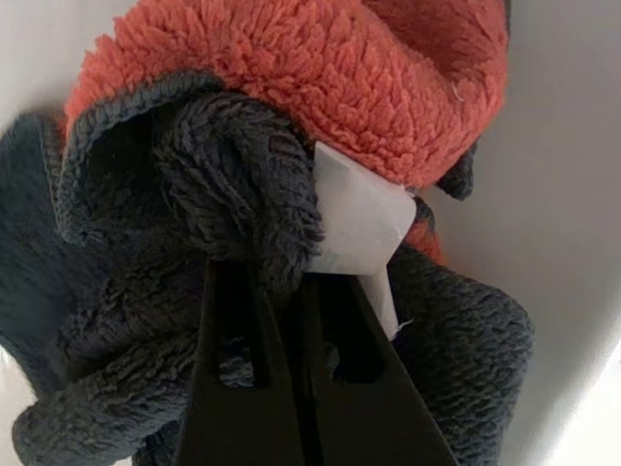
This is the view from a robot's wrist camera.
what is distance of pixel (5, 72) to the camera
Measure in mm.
around 158 mm
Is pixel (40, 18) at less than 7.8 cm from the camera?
no
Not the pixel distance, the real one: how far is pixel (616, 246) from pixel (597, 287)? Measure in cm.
around 1.5 cm
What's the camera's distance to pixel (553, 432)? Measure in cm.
around 22.5 cm
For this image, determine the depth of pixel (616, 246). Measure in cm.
around 18.9 cm
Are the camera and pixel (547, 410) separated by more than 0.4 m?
no
